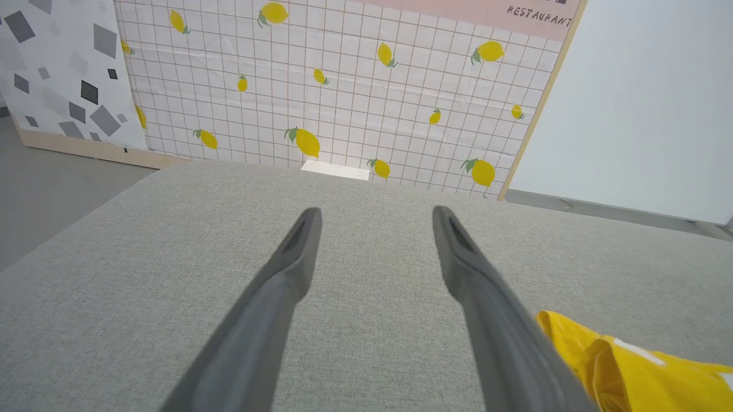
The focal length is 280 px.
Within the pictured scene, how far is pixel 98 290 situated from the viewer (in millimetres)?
210

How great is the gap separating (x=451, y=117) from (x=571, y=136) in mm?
547

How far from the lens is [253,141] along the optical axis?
948mm

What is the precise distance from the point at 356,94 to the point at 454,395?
80.0 centimetres

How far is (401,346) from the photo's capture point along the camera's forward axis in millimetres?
201

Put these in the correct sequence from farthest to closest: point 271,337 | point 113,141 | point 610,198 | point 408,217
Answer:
point 610,198 > point 113,141 > point 408,217 > point 271,337

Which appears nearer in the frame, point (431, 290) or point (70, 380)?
point (70, 380)

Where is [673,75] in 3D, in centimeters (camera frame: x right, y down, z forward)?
(107.3, -41.8, 90.6)

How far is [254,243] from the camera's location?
27.2 cm

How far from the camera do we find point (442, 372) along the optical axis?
18.8cm

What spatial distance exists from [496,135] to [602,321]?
2.400ft

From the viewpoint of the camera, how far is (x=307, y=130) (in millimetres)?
915

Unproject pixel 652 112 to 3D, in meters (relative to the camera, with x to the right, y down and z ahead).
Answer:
(1.054, -0.307, 0.974)

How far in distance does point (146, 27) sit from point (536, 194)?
4.919 feet

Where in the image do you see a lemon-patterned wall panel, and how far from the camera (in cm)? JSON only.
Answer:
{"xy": [343, 86], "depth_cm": 83.3}

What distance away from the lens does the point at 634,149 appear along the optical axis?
3.436 ft

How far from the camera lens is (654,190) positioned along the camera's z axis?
3.699 ft

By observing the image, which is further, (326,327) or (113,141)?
(113,141)
